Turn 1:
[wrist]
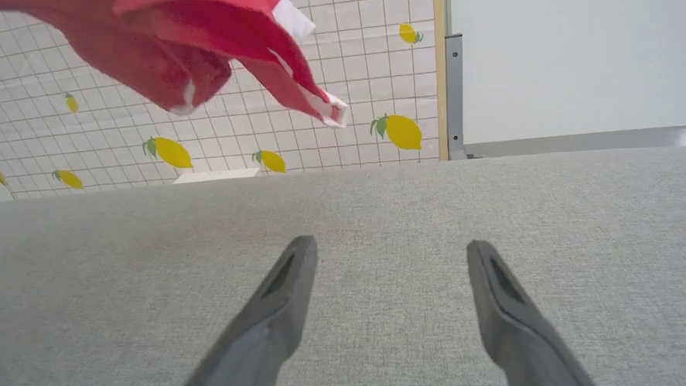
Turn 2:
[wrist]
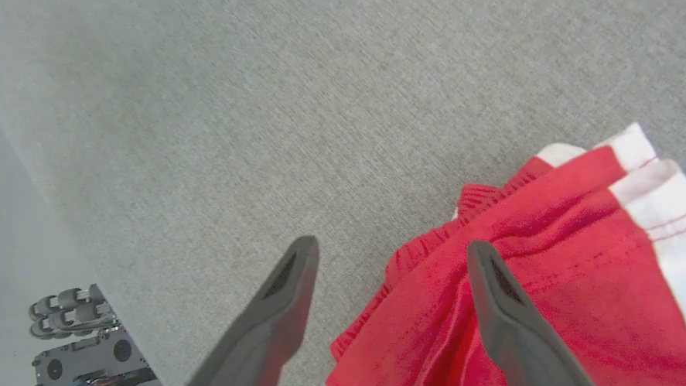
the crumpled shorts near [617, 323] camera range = 12 centimeters
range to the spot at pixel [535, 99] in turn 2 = 16 centimeters
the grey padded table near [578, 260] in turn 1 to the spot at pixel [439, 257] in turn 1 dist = 9 centimeters
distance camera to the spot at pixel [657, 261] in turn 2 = 11 centimeters
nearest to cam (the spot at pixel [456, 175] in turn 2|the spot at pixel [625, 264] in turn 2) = The spot at pixel [625, 264] in turn 2
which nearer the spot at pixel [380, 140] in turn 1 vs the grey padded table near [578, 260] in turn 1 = The grey padded table near [578, 260] in turn 1
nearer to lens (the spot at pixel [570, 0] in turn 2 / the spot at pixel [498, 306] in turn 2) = The spot at pixel [498, 306] in turn 2
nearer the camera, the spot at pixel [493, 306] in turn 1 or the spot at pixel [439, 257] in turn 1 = The spot at pixel [493, 306] in turn 1
